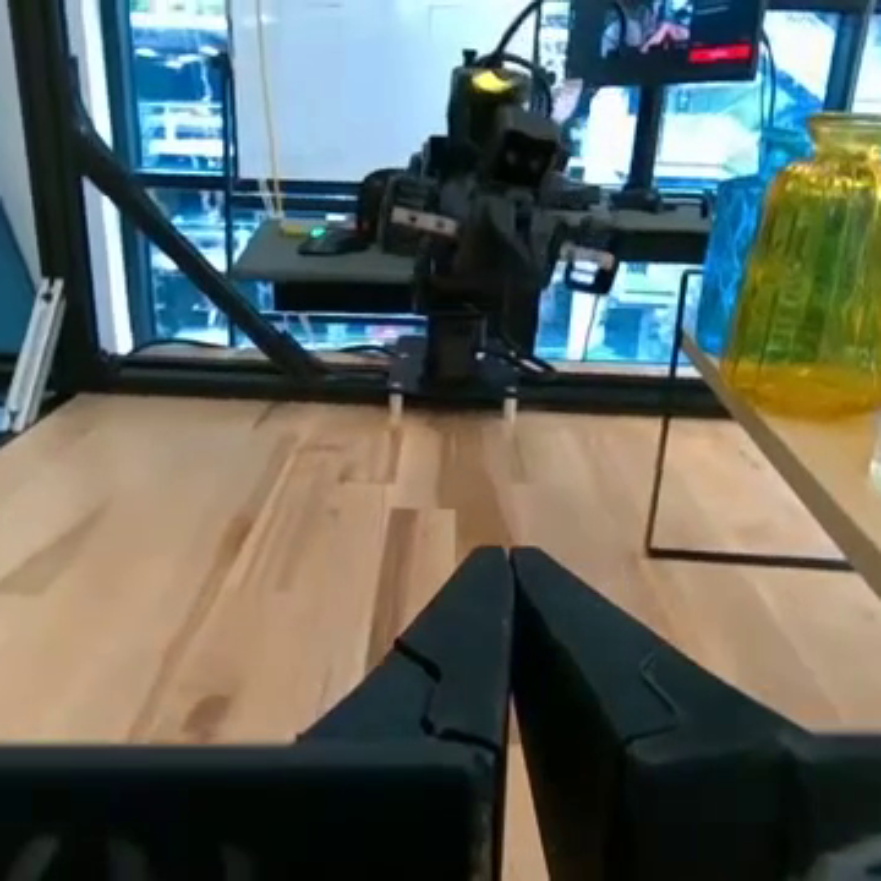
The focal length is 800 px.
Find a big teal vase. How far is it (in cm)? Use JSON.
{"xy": [735, 194], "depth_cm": 37.8}
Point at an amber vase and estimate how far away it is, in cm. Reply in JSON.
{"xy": [823, 297], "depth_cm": 29.7}
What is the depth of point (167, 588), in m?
0.45
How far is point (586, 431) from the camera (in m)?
0.72
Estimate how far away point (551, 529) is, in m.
0.53
